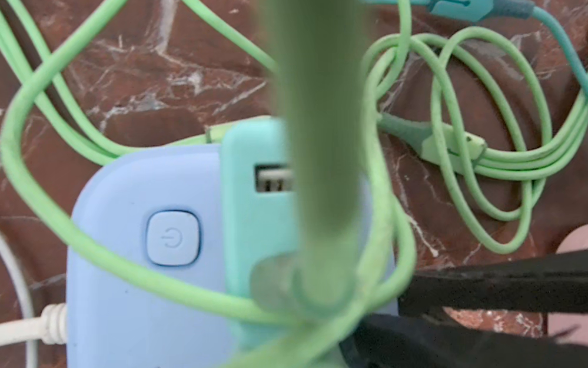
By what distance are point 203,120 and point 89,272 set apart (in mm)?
67

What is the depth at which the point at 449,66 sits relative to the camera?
17.0cm

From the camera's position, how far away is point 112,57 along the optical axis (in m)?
0.150

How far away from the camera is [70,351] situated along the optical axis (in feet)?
0.344

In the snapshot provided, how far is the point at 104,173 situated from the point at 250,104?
0.062 m

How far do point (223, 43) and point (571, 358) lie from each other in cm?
14.2

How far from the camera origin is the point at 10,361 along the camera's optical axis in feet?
0.431

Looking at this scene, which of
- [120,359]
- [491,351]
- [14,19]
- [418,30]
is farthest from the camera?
[418,30]

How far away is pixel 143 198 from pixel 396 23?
0.121 metres

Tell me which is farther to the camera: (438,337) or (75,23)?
(75,23)

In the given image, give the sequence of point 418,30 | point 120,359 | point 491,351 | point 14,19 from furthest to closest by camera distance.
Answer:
point 418,30 > point 14,19 > point 120,359 > point 491,351

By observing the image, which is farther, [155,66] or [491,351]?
[155,66]

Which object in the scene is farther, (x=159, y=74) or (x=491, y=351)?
(x=159, y=74)

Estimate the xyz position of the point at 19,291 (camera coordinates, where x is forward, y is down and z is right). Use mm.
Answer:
(134, 35, -94)

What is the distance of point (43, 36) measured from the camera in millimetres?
147

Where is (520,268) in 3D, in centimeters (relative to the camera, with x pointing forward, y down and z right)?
(9.6, 2.0, 5.5)

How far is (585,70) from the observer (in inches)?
6.56

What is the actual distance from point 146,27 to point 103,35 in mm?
16

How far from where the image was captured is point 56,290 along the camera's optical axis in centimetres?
13.6

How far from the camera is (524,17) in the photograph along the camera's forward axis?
0.548 ft

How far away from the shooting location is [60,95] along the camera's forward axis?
5.62 inches

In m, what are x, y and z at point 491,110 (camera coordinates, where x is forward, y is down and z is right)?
(0.170, -0.028, 0.083)

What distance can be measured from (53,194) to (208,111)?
61 millimetres
